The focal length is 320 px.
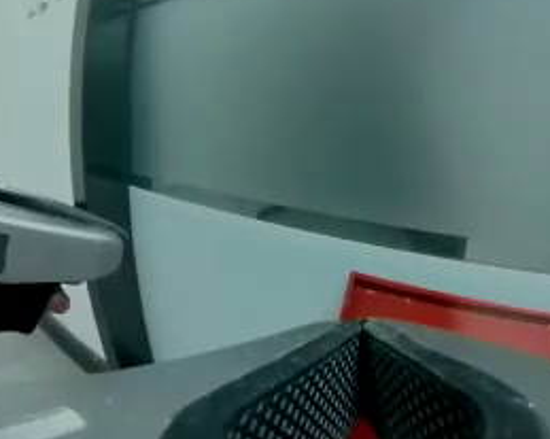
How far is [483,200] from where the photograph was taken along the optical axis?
0.402 m

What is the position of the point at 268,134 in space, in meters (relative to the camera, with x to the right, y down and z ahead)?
(-0.015, -0.154, 0.581)

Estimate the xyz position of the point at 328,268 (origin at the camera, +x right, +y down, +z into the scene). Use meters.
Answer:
(0.095, 0.091, 0.585)

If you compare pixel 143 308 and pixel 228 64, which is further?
pixel 143 308

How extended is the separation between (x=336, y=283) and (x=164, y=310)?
1.899 feet

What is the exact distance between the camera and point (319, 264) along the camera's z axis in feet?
1.944

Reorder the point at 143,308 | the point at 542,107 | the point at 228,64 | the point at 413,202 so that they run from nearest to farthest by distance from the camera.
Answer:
the point at 542,107
the point at 413,202
the point at 228,64
the point at 143,308

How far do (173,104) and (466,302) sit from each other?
0.710m

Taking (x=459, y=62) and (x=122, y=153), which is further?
(x=122, y=153)

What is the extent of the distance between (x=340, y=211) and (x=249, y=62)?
32.5 centimetres

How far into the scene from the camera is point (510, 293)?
413mm

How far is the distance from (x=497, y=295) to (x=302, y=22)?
56.4 centimetres

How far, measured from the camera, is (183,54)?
0.653m

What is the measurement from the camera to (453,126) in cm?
39.6

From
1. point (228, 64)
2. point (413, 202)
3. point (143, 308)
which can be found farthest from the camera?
point (143, 308)

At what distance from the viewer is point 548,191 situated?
343 mm

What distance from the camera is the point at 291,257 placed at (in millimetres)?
624

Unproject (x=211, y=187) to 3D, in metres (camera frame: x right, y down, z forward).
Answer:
(-0.137, -0.066, 0.700)

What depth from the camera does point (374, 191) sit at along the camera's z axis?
496mm

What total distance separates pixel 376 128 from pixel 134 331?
0.930 meters

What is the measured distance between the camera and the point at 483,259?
426 millimetres

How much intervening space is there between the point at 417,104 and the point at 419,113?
0.044 feet

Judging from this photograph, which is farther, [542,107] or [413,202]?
[413,202]
